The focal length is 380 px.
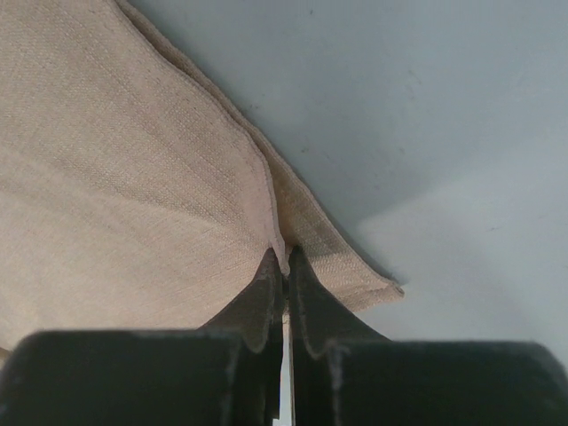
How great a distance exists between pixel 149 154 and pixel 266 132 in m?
0.047

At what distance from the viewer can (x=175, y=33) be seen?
0.335 ft

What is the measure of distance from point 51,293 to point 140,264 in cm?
10.4

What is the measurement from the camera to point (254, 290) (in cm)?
10.0

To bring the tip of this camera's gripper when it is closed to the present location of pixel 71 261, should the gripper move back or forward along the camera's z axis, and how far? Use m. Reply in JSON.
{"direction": "forward", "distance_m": 0.061}

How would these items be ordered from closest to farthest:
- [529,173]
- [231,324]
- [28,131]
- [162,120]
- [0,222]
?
[231,324]
[529,173]
[162,120]
[28,131]
[0,222]

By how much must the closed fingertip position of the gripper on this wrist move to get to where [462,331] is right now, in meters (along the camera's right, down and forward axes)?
(0.074, 0.033, 0.009)

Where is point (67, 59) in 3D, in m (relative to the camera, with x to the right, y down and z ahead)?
(-0.067, -0.047, 0.118)

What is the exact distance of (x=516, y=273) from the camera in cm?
12.7

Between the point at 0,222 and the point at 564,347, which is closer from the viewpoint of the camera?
the point at 564,347

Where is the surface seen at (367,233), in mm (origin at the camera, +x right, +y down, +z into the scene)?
(29, 7, 134)

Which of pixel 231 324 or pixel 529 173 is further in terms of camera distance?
pixel 529 173

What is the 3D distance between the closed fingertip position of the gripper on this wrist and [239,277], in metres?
0.035

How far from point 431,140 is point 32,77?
12.8 cm

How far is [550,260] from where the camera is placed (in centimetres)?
11.9

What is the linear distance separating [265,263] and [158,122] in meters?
0.057

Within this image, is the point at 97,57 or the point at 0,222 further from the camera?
the point at 0,222

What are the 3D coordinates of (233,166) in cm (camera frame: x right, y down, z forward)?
(-1.7, -1.5, 12.8)

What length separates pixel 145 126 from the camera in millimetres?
128

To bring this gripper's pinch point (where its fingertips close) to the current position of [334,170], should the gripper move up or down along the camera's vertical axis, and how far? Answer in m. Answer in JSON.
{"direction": "up", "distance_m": 0.030}

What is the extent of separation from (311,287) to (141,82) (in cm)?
7.9

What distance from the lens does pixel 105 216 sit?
6.74 inches

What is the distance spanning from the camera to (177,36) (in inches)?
4.05

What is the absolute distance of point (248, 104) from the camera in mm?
111

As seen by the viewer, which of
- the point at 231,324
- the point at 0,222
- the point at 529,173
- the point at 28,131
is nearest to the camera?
the point at 231,324

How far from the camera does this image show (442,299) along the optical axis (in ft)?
0.484

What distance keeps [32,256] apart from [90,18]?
16.5 cm
